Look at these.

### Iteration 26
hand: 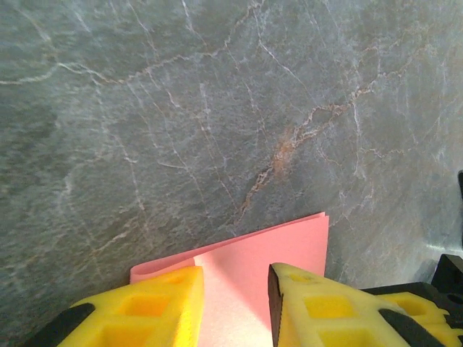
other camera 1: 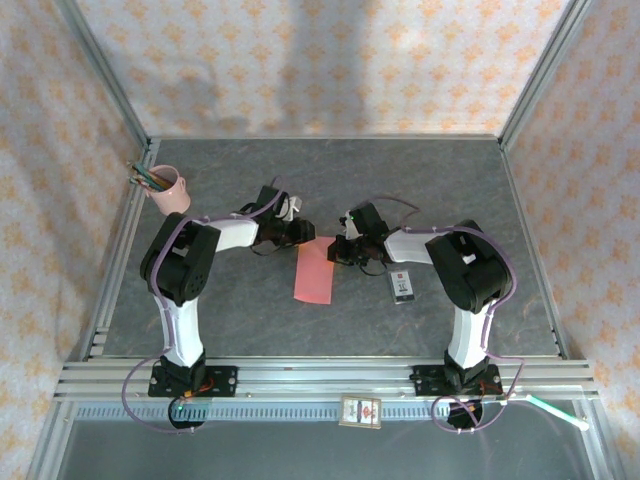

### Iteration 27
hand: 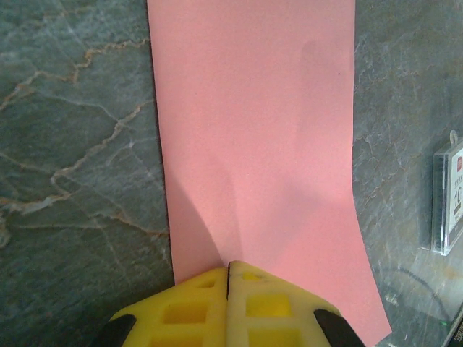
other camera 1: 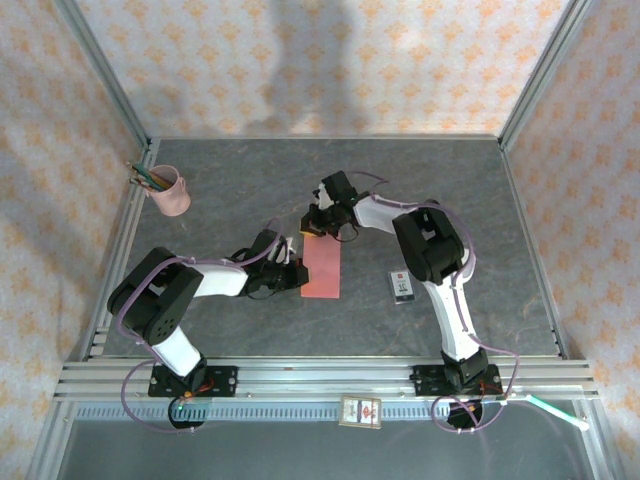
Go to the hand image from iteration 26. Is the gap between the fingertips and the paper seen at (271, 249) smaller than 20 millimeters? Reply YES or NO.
NO
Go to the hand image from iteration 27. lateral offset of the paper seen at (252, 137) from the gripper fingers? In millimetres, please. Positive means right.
7
